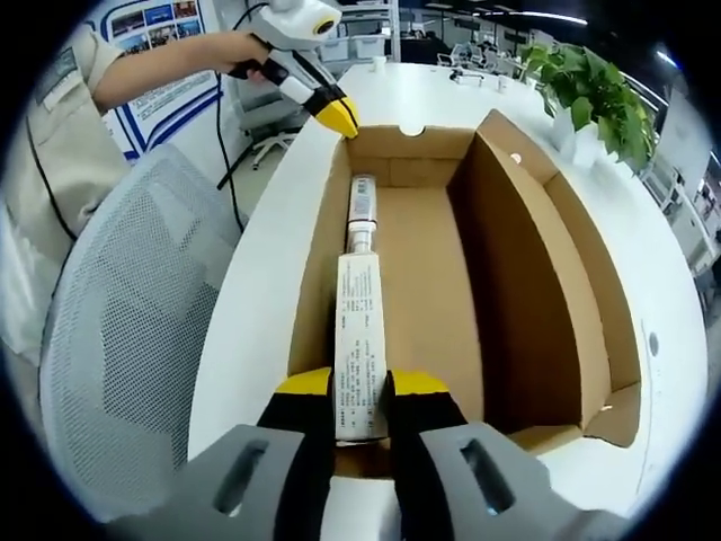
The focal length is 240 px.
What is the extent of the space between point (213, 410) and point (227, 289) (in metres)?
0.131

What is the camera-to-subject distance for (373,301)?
0.446ft

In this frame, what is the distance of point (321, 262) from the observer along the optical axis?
0.155 meters

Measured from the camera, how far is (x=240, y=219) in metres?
0.294

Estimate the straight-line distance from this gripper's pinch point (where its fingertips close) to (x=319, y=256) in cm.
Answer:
7.6

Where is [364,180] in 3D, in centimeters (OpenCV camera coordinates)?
(0.3, -9.8, 26.0)

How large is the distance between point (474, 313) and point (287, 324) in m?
0.169

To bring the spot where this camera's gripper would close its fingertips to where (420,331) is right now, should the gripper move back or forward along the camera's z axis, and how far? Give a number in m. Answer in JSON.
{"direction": "forward", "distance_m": 0.061}

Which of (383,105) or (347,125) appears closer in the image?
(347,125)

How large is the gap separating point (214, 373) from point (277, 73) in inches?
11.66

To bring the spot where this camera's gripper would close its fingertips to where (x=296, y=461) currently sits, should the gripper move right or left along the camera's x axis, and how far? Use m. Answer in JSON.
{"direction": "left", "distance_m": 0.029}

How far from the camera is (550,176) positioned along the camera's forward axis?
24.1 centimetres

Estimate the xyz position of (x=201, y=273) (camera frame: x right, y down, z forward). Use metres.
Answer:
(-0.197, 0.009, 0.244)

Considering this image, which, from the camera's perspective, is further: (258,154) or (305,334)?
(258,154)

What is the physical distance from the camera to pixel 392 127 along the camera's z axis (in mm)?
224

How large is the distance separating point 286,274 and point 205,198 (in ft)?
0.493

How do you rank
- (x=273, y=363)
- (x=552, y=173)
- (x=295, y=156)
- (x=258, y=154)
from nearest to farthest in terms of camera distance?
1. (x=273, y=363)
2. (x=552, y=173)
3. (x=295, y=156)
4. (x=258, y=154)

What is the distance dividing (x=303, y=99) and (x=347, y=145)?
7.4cm

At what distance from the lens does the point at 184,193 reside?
21.4 centimetres

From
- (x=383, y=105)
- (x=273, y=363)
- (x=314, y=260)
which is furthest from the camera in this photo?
(x=383, y=105)

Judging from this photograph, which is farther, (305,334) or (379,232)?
(379,232)

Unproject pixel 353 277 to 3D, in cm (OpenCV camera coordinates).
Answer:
(-0.5, 0.7, 14.7)

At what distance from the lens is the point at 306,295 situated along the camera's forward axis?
0.127 m

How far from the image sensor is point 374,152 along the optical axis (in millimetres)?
250

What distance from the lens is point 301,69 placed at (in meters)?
0.168

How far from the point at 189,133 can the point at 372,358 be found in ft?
6.179

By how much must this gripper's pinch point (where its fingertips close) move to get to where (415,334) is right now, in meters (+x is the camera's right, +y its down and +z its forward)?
(0.033, 0.001, 0.061)
